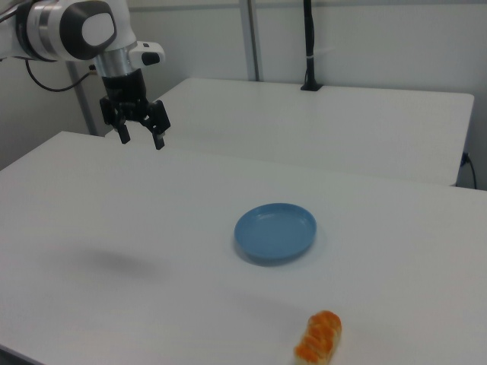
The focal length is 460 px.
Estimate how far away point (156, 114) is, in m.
0.896
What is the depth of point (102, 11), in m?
0.754
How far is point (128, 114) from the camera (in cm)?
93.4
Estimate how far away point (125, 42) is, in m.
0.831
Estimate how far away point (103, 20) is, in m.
0.756
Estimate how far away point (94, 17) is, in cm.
74.0
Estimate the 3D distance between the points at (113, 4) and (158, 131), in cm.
25.0
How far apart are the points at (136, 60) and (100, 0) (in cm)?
12.1
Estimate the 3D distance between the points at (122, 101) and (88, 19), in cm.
18.7
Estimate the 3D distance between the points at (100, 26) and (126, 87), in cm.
14.1
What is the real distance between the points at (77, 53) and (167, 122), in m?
0.230
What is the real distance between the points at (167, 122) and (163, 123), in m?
0.008
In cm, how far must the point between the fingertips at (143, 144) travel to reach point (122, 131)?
5.2
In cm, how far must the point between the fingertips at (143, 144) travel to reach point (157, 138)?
5.7
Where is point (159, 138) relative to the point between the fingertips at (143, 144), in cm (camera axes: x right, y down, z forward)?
4.2, -0.9, -4.4
